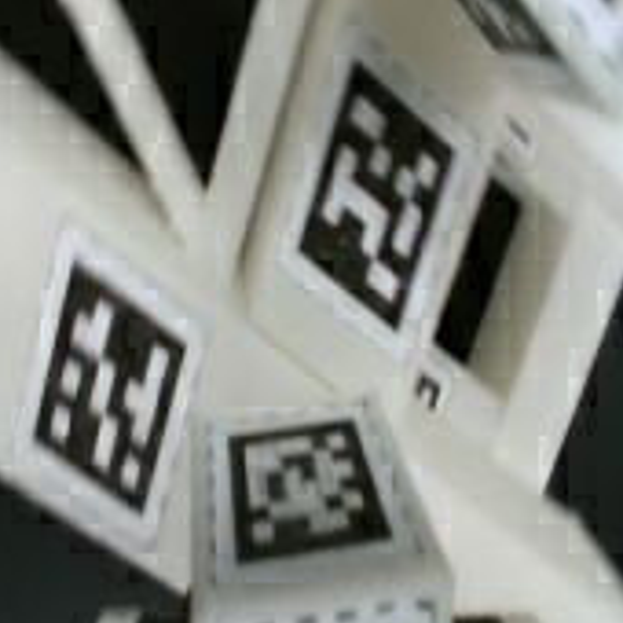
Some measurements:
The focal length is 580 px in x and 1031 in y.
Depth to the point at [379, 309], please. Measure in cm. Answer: 10.2 centimetres
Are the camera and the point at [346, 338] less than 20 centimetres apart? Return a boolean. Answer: true
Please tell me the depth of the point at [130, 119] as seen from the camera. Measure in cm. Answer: 9.9 centimetres
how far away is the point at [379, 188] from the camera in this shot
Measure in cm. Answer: 9.9 centimetres
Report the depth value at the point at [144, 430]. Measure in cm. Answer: 9.9 centimetres
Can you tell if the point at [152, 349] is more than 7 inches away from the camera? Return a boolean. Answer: false
